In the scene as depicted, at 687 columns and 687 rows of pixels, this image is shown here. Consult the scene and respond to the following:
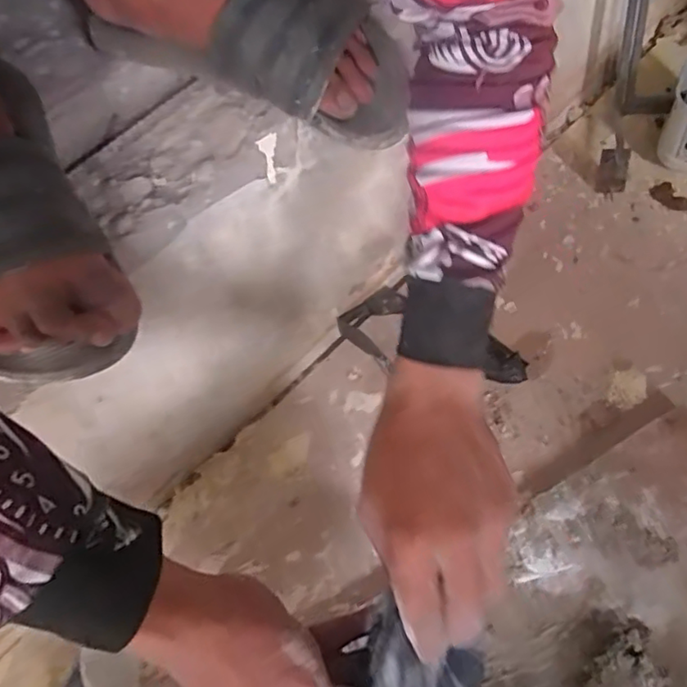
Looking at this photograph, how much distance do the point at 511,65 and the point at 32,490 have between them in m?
0.311

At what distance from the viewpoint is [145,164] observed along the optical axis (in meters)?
0.493

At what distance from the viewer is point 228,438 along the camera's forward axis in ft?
2.217

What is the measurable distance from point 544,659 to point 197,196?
1.541ft

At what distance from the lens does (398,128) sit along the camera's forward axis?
1.467 ft

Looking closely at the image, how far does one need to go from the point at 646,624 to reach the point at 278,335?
427 millimetres

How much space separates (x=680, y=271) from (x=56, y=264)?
23.43 inches

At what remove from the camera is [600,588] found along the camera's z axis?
0.502 meters

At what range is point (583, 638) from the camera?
1.612 ft

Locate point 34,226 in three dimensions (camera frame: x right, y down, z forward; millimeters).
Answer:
(-183, -78, 404)

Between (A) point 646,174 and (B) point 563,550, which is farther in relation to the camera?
(A) point 646,174

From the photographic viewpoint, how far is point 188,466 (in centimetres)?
66.1

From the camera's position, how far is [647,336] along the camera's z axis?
0.585 m

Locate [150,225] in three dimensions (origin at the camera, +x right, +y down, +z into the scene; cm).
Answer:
(-13.5, -9.2, 46.0)

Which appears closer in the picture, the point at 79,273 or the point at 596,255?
the point at 79,273

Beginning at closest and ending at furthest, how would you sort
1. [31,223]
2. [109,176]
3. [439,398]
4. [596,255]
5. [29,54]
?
[439,398] → [31,223] → [109,176] → [29,54] → [596,255]

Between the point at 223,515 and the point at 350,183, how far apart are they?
0.351 meters

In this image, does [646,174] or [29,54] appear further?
[646,174]

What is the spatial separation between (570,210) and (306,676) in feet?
1.801

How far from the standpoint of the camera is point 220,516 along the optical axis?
643 mm

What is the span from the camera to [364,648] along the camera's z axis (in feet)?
1.328

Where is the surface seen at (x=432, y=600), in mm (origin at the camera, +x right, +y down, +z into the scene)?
(50, 129, 316)

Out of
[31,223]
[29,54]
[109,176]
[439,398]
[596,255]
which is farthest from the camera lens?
[596,255]
